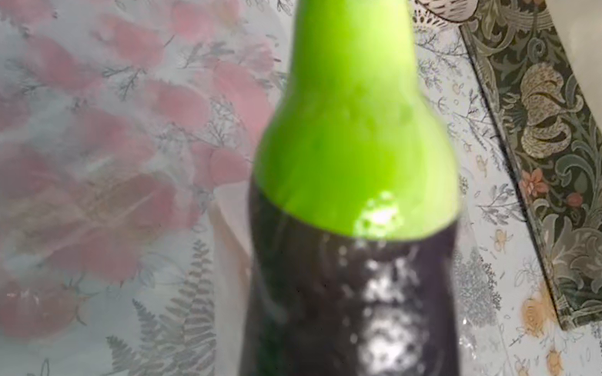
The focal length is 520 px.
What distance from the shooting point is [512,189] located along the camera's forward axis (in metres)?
0.460

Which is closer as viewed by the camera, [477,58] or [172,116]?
[172,116]

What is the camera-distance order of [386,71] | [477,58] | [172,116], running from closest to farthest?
1. [386,71]
2. [172,116]
3. [477,58]

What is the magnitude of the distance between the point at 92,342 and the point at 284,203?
0.659ft

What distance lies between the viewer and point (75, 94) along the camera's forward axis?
27.1cm

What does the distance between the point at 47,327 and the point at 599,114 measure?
407mm

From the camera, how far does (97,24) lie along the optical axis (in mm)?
291

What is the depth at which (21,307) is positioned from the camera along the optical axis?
0.226 m

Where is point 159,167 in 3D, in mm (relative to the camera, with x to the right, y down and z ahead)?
(-74, -10, 283)

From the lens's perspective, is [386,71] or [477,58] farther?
[477,58]

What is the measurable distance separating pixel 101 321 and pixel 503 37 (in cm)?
41.1

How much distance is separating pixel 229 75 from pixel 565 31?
28.2 centimetres

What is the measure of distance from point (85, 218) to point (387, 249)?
0.219m

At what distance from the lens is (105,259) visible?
0.823 ft

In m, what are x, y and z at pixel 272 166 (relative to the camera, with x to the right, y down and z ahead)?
(-0.003, -0.003, 0.070)

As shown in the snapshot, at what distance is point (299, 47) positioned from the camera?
73 mm

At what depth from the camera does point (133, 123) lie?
0.929 feet

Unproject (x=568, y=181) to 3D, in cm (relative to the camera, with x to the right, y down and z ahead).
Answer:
(23.5, -0.4, 44.2)

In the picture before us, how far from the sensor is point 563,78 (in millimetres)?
428

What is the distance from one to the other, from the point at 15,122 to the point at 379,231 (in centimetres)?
23.6

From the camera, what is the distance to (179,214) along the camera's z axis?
0.279 metres

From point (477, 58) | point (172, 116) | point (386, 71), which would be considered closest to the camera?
point (386, 71)
